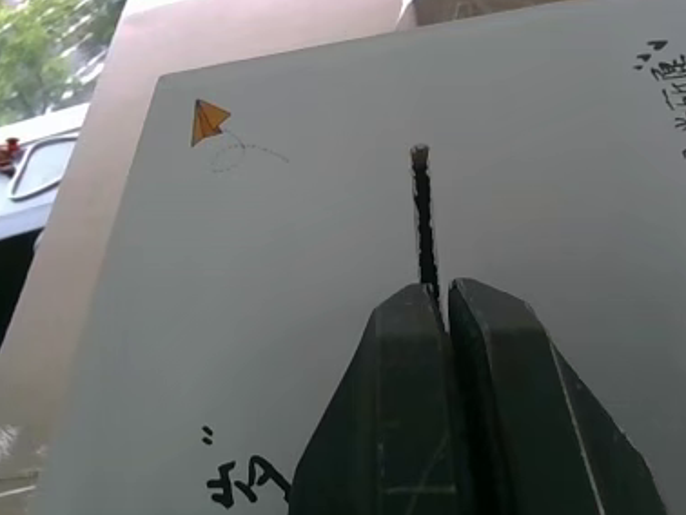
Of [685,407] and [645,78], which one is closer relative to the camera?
[685,407]

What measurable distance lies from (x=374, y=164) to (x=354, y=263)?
0.085 feet

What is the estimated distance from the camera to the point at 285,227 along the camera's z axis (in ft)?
0.46

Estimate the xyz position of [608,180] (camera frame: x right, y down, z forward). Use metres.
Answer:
(0.049, -0.014, 0.131)

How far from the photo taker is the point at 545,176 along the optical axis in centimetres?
13.4

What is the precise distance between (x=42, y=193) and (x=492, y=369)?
30.88 inches

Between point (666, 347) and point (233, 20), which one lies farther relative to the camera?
point (233, 20)

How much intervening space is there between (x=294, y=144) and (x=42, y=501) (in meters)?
0.08

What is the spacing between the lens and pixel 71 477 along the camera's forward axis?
114 mm

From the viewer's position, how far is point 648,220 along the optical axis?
0.12 metres

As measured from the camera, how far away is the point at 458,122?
14.8cm

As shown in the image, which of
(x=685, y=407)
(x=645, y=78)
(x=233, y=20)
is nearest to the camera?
(x=685, y=407)

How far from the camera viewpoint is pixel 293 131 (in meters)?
0.16

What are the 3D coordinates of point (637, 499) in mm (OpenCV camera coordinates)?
(25, 21, 60)

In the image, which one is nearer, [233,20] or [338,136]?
[338,136]

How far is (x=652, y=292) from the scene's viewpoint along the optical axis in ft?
0.38

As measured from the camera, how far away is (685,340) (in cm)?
10.8

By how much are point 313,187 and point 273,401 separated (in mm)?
48

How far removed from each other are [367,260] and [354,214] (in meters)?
0.01

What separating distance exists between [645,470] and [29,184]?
2.681 feet

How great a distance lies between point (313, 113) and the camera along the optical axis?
15.9 centimetres

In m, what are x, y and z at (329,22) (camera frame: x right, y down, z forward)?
(-0.008, -0.149, 0.457)

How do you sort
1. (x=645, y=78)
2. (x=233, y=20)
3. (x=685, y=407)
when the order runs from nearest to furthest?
(x=685, y=407) < (x=645, y=78) < (x=233, y=20)
